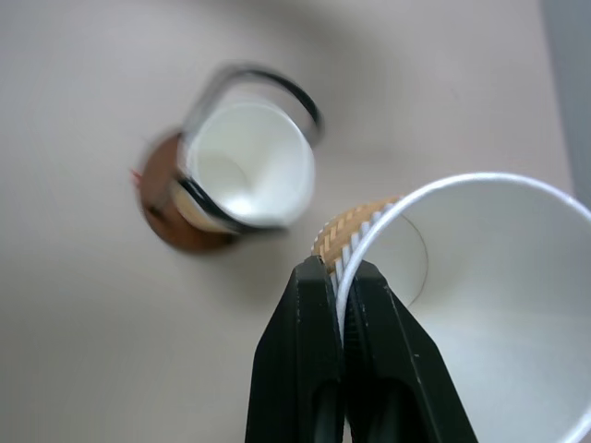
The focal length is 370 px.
Give the depth of pixel x=477, y=320 relative to the camera.
11.8 cm.
Is it pixel x=572, y=150 or pixel x=181, y=287 that's farther from the camera?
Pixel x=572, y=150.
Please tell me the depth of pixel x=229, y=305 as seen from the camera.
29.8 cm.
